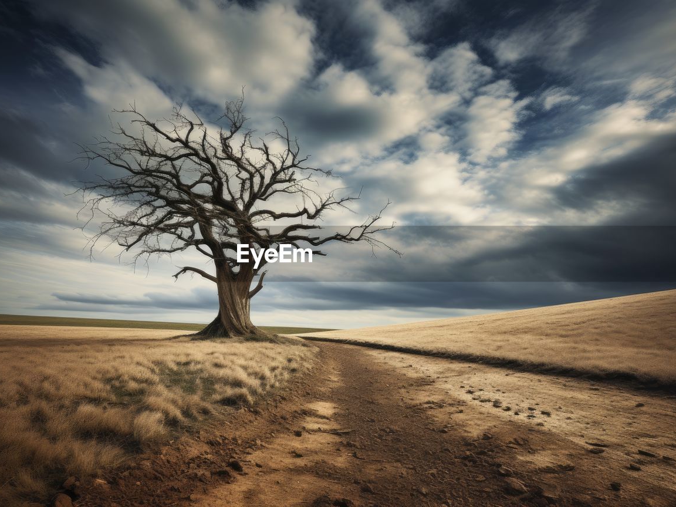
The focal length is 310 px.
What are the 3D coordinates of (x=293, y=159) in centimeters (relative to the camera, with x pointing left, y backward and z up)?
(326, -2263, 676)

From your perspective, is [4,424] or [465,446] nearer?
[4,424]

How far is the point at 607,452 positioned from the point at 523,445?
1.21m

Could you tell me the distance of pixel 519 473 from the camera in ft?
14.4

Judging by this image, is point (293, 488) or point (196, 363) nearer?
point (293, 488)

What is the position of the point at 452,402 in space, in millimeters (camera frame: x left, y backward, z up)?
(-3047, -8406, -3987)

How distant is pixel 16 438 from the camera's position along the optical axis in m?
3.66

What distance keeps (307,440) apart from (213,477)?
2.02m

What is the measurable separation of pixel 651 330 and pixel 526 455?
19.0 m

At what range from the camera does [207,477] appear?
155 inches

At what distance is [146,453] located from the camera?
4.18 m

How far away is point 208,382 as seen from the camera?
7977mm

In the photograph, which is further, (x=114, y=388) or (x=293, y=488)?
(x=114, y=388)

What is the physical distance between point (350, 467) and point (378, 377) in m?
8.15

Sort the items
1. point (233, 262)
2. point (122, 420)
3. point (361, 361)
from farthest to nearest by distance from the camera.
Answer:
1. point (233, 262)
2. point (361, 361)
3. point (122, 420)

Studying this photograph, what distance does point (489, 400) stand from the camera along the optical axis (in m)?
8.52

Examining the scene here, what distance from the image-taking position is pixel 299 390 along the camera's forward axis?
9202mm

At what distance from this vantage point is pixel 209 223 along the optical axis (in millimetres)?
19282

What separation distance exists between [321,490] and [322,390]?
19.6 ft

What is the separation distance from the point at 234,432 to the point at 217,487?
177 cm

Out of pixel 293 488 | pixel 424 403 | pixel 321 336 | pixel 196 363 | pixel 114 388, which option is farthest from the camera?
pixel 321 336

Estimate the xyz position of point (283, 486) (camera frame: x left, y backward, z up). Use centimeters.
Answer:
(71, -397, -298)

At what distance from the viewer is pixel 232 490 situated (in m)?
3.74
